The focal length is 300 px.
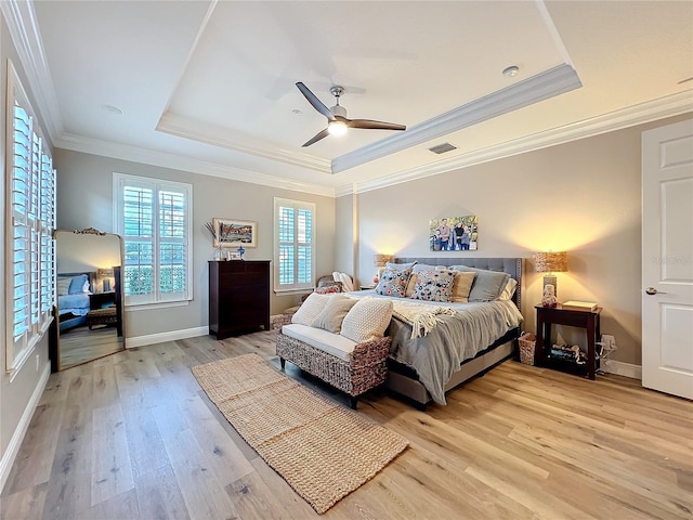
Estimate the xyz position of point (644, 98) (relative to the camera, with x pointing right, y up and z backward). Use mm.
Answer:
(2780, 1509, -2779)

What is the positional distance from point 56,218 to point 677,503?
19.2 feet

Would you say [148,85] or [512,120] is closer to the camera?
[148,85]

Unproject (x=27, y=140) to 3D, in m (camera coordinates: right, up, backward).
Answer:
(-2.25, 0.85, -2.11)

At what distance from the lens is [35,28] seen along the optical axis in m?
1.95

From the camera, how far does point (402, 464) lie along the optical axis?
71.4 inches

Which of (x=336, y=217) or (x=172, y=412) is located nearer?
(x=172, y=412)

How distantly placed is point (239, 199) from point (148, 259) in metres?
1.65

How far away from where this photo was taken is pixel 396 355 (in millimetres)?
2582

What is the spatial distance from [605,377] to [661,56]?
9.39 ft

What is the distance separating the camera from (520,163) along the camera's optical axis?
12.6 feet

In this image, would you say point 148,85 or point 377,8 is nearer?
point 377,8

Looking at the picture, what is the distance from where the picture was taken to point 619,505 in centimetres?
151

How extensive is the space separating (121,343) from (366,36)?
4515 millimetres

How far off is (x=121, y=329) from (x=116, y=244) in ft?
3.70

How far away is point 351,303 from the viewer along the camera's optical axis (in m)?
2.96

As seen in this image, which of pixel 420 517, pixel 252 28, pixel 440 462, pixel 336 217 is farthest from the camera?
pixel 336 217

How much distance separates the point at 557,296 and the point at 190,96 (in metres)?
4.65

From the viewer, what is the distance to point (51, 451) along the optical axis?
192cm

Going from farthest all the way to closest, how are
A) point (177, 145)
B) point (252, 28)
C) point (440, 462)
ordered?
point (177, 145), point (252, 28), point (440, 462)

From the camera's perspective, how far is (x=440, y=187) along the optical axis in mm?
4668

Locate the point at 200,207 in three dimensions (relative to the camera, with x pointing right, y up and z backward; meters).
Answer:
(-2.28, 0.82, -4.67)

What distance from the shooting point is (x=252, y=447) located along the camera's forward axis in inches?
77.8
